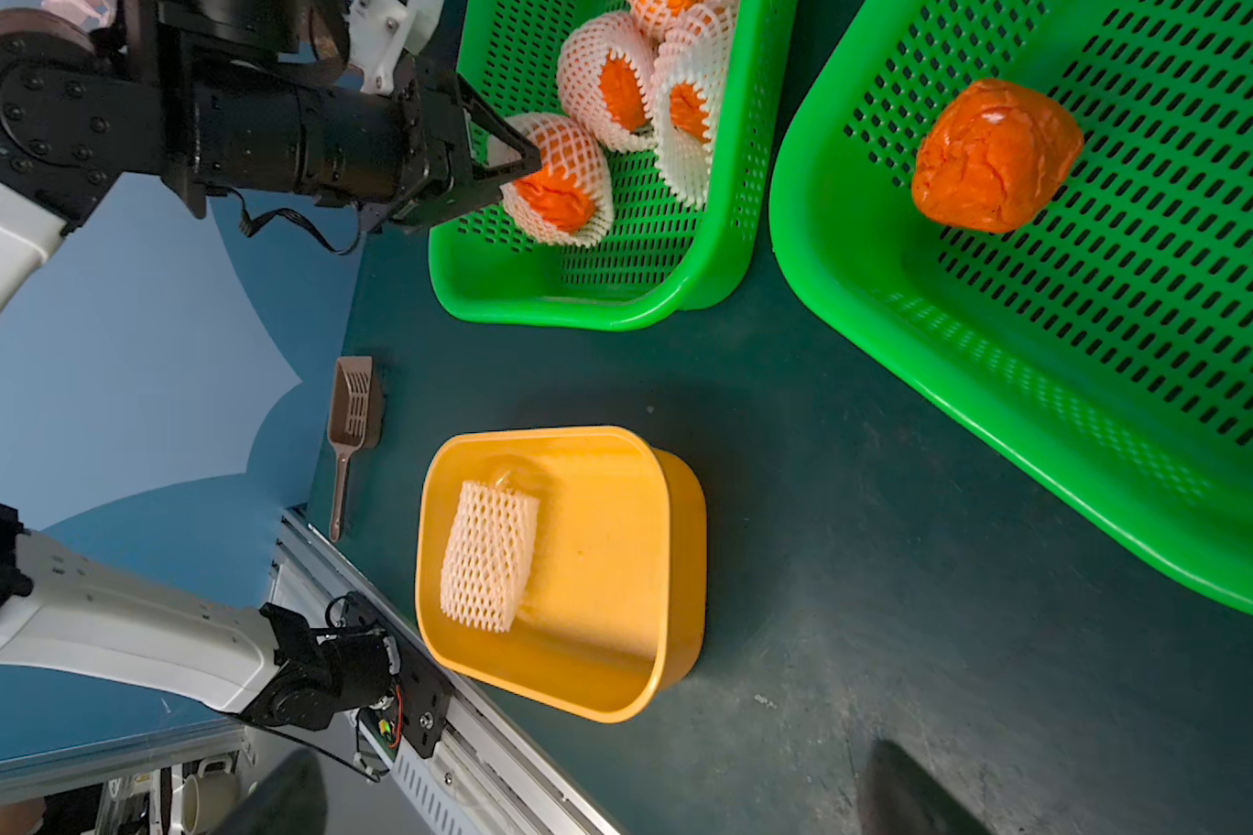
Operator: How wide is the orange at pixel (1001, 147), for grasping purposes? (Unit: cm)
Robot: 5.7 centimeters
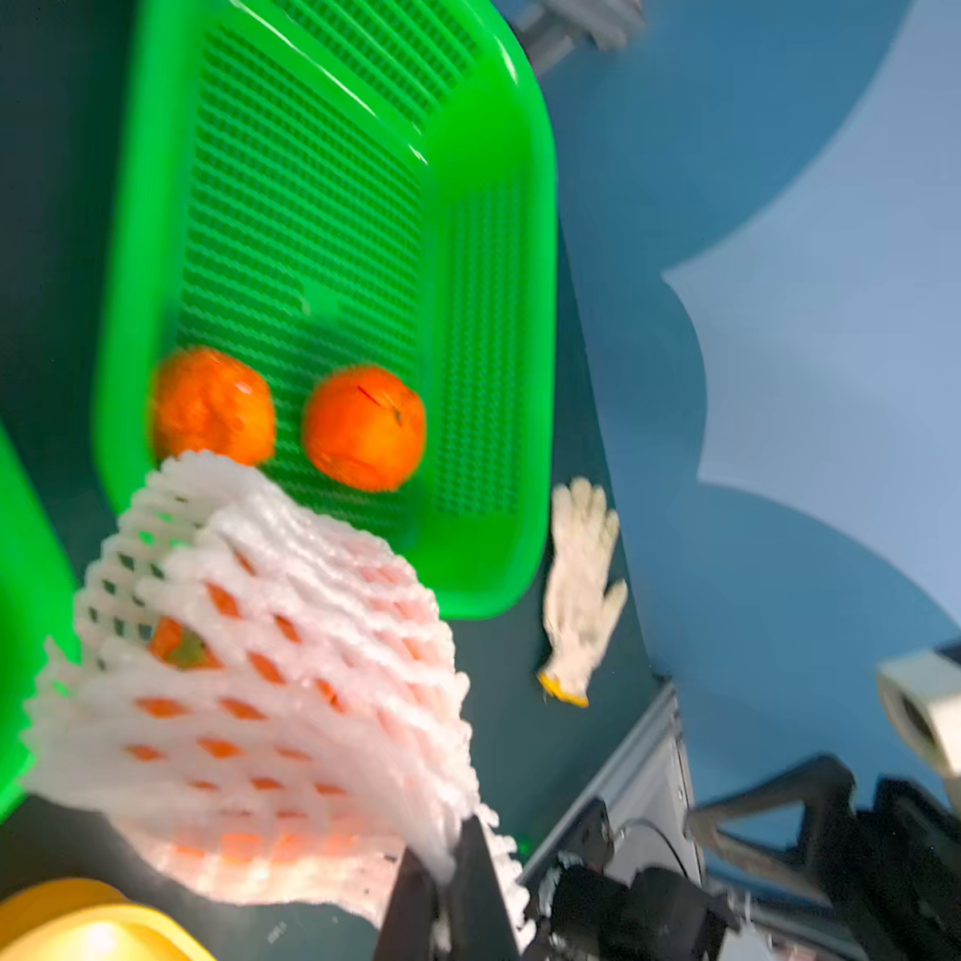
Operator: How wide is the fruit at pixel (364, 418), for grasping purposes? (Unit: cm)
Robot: 7.2 centimeters
